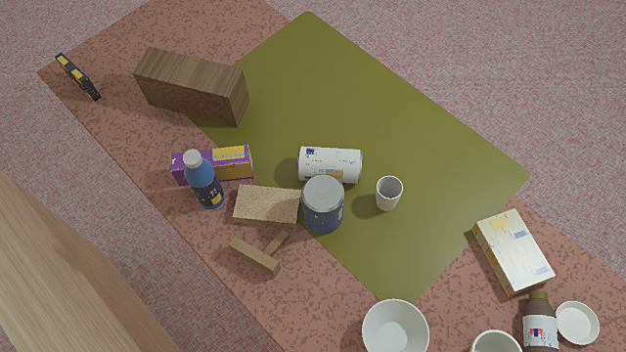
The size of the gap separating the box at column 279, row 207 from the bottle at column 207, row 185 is 1.1 inches.
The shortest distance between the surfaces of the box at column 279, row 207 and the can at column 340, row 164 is 0.8 inches.
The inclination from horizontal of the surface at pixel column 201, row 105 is 90°.
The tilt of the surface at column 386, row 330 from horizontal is 1°.
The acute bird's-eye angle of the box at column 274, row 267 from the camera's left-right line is 31°.
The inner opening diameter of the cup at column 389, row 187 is 1.7 inches.
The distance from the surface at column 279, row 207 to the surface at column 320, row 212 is 4.8 inches.
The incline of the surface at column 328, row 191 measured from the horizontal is 0°.
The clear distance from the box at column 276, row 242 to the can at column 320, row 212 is 1.5 inches.
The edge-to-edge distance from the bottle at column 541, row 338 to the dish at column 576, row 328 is 0.3 inches.
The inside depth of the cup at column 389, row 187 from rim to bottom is 2.3 inches.
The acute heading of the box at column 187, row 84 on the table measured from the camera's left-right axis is 18°.
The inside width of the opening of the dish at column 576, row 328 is 2.7 inches.
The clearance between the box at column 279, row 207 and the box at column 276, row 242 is 0.4 inches.
